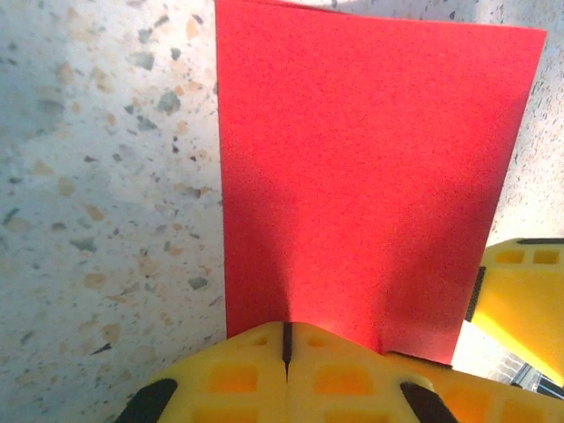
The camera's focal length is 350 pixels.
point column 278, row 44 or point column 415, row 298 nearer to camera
Point column 278, row 44
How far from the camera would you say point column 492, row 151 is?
Roughly 4.1 in
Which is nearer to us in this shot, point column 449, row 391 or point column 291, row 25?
Point column 291, row 25
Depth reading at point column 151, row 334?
Roughly 2.7 in
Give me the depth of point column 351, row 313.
Roughly 4.1 in
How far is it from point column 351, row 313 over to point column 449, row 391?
Roughly 1.2 in
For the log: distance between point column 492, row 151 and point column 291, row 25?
Roughly 2.9 in
